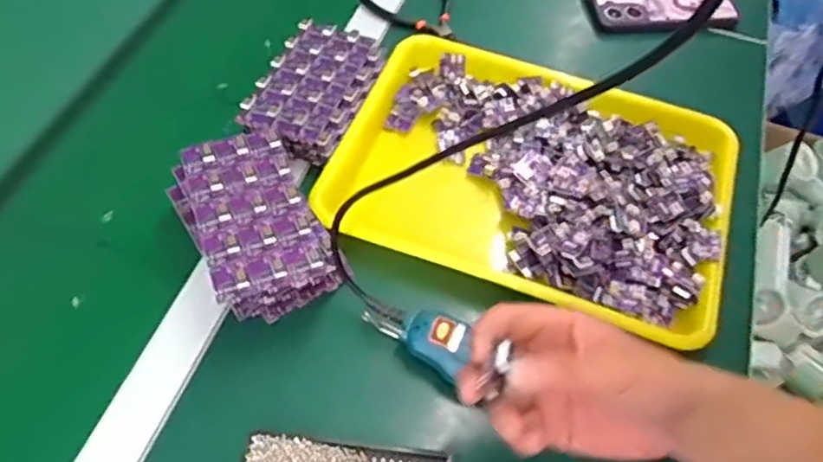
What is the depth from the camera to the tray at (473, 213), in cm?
58.6
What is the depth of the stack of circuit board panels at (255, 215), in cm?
51.7
